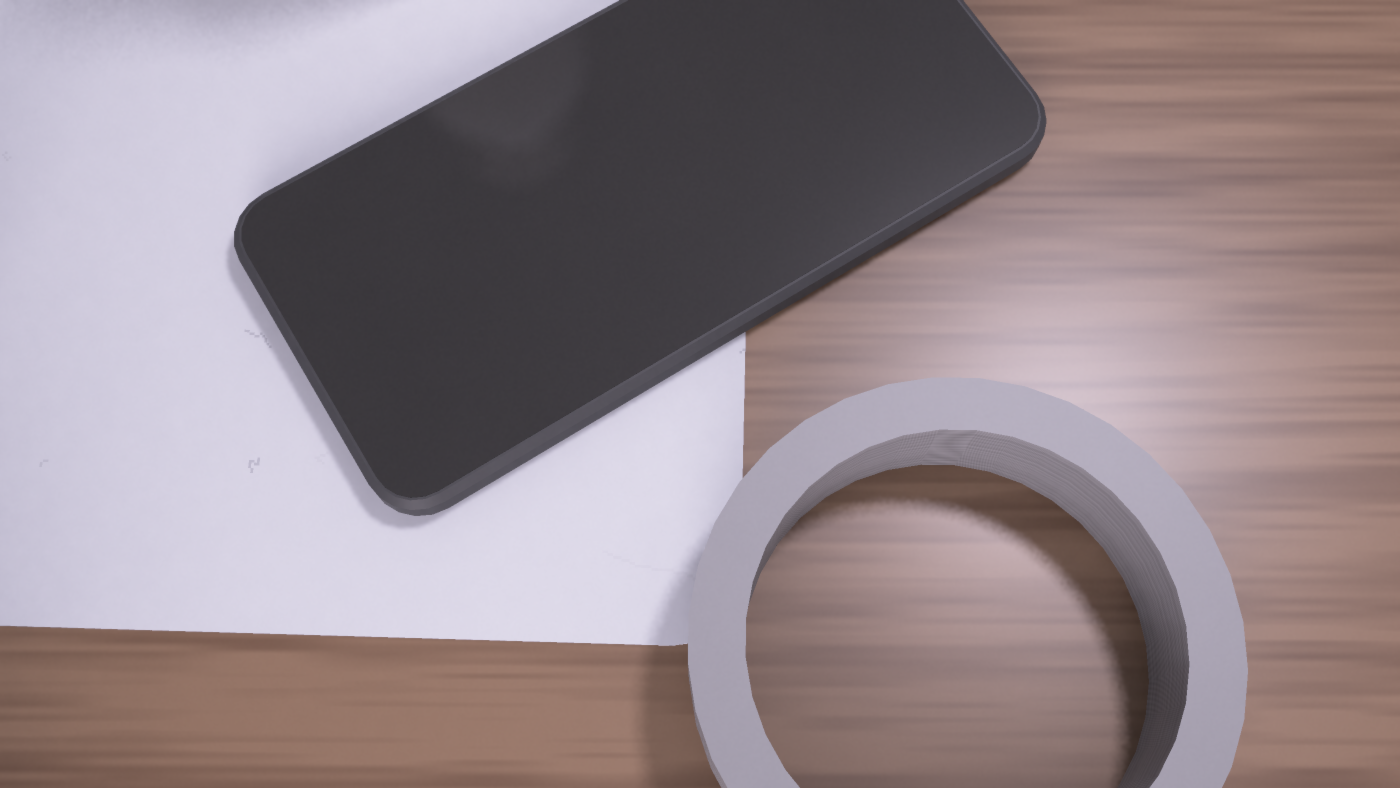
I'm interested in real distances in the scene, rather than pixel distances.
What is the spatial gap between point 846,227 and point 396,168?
9.1 cm

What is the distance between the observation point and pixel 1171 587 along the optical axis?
0.848 feet

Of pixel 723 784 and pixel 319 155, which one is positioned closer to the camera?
pixel 723 784

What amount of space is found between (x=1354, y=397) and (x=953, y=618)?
0.09 m

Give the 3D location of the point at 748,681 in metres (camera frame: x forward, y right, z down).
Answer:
(0.252, 0.008, 0.049)

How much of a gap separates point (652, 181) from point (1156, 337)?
10.6 cm

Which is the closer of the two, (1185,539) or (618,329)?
(1185,539)

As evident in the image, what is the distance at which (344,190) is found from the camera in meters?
0.30

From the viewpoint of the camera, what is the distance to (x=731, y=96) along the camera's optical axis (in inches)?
11.96

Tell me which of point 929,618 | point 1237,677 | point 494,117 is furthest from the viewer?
point 494,117

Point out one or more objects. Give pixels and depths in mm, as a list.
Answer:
- phone [616,216]: 295 mm

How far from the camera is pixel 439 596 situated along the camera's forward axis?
0.920ft

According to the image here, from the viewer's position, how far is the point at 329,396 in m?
0.28

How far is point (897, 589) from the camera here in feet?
0.92

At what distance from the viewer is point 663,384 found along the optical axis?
11.55 inches

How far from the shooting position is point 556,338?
287mm

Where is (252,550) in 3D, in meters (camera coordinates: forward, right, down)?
(0.283, -0.086, 0.030)

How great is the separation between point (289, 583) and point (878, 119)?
14.8 cm
